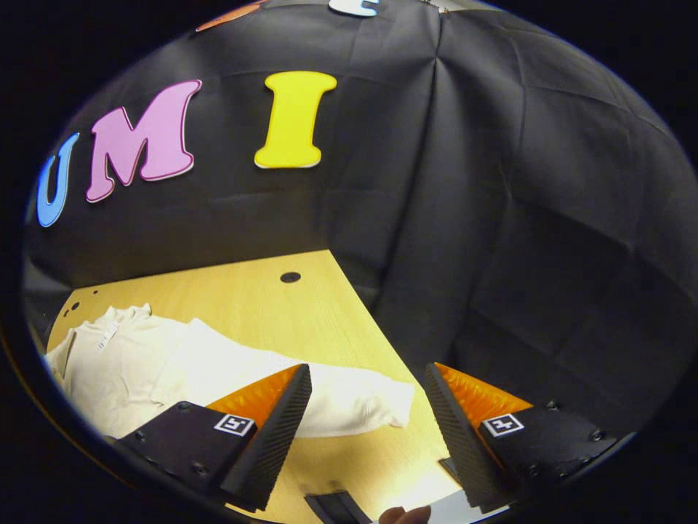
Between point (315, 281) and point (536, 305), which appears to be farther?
point (315, 281)

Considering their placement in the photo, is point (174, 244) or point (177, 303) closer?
point (177, 303)

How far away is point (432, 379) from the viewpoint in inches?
4.55

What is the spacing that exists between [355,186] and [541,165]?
1.667ft

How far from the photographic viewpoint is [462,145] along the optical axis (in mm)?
488

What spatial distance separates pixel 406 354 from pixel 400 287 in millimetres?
287

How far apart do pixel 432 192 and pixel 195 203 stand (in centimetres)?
64.1

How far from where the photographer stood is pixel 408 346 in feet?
2.447

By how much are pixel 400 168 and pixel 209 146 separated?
0.528 meters

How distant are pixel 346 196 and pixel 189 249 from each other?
51.0 centimetres

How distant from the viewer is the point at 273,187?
573 millimetres

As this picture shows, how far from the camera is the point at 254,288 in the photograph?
0.549 m

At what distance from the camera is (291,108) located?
0.446 meters

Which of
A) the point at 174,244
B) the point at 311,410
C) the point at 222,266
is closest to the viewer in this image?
the point at 311,410

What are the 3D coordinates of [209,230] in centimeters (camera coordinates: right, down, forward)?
(-40.0, -10.4, 58.0)

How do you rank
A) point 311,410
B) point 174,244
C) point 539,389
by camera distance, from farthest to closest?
1. point 174,244
2. point 539,389
3. point 311,410

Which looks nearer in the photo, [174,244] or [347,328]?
[347,328]

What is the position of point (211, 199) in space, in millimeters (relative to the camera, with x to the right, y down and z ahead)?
(-367, -188, 524)

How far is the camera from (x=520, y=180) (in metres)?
0.400

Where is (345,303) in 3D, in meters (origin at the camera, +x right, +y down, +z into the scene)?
(-0.009, 0.103, 0.499)

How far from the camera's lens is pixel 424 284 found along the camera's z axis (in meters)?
0.663

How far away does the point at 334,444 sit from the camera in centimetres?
20.6

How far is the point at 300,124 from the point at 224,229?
0.382 metres
